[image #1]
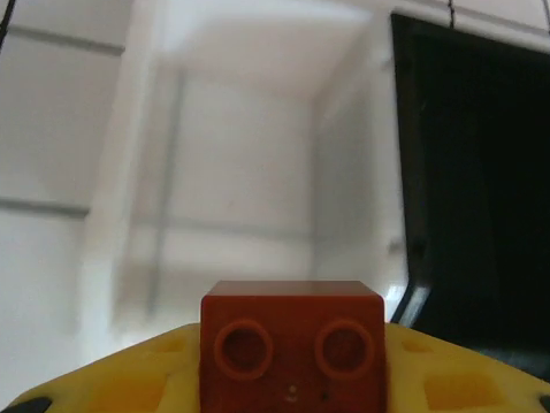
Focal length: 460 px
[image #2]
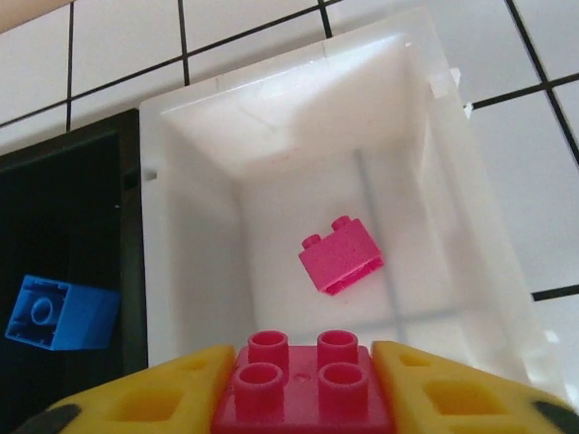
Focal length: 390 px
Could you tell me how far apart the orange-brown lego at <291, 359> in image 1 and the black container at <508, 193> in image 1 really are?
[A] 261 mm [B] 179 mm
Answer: A
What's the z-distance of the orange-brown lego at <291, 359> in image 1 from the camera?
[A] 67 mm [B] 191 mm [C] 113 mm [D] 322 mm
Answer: A
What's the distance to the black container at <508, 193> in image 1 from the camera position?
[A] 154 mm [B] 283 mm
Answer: B
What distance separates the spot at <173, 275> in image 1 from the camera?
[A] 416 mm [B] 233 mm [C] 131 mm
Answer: B
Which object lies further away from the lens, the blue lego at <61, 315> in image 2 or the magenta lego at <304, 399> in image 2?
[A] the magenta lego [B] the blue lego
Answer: B
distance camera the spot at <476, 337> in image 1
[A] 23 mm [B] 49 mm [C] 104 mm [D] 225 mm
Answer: D
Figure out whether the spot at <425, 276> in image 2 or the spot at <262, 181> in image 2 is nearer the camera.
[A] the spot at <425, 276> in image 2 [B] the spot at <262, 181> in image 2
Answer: A
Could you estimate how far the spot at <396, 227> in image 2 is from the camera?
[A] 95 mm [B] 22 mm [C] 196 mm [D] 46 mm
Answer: C
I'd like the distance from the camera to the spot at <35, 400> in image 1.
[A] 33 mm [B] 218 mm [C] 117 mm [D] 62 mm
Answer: D
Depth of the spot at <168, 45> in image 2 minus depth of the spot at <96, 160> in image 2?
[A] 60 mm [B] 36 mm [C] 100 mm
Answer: C
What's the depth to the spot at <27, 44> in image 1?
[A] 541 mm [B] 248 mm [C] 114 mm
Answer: B
